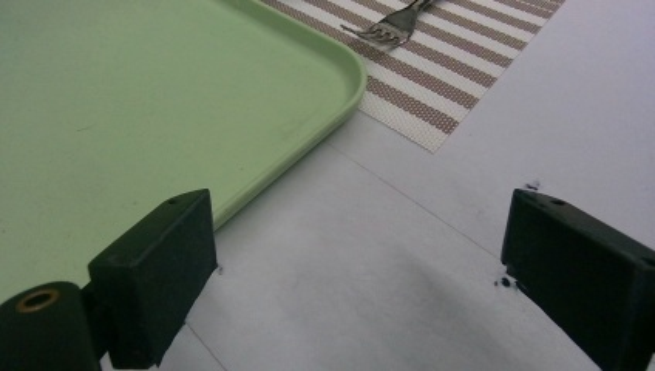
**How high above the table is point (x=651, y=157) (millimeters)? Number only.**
0

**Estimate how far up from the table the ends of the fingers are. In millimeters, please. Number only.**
26

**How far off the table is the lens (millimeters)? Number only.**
124

